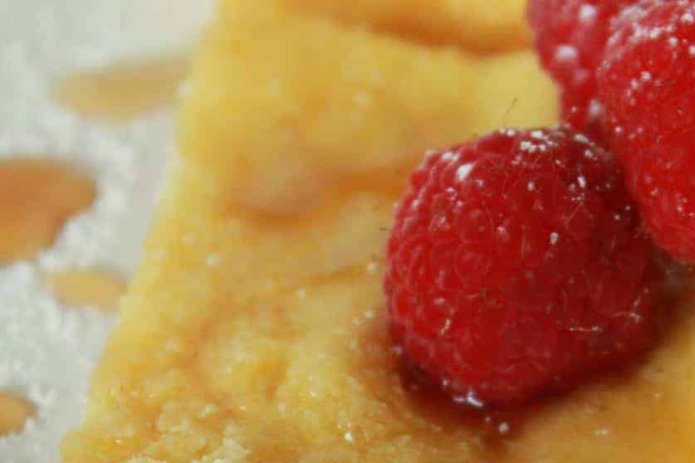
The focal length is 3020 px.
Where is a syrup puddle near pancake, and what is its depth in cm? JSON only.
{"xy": [123, 88], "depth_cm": 27.0}
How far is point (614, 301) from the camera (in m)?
0.217
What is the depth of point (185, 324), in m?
0.226
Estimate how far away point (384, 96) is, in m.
0.252
